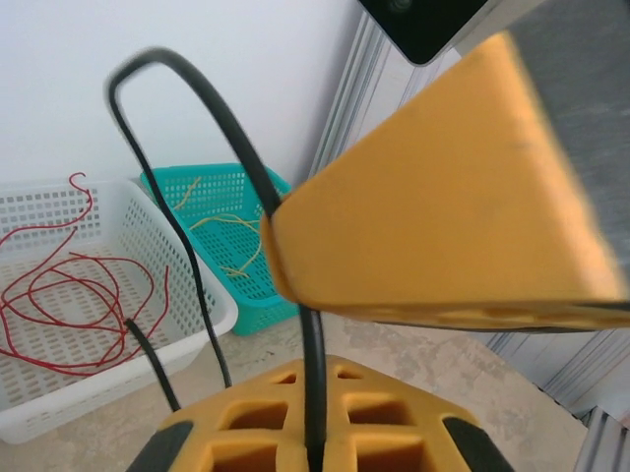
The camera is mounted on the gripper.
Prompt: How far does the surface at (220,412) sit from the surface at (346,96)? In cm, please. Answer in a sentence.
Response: Going straight from the surface at (346,96) to the surface at (220,412) covers 88.6 centimeters.

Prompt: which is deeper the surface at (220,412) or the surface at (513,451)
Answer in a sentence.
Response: Seen from the camera, of the surface at (220,412) and the surface at (513,451) the further one is the surface at (513,451).

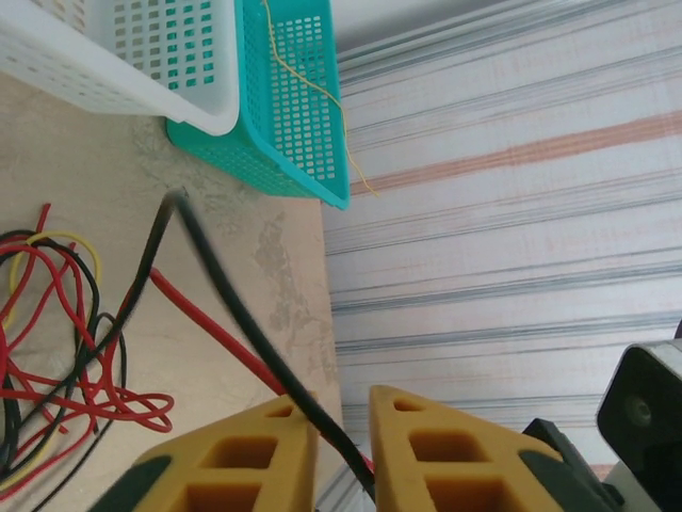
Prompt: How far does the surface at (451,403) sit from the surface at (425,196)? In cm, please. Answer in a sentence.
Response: Going straight from the surface at (425,196) to the surface at (451,403) covers 36.7 centimeters.

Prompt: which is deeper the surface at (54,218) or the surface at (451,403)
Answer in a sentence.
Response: Seen from the camera, of the surface at (54,218) and the surface at (451,403) the further one is the surface at (451,403).

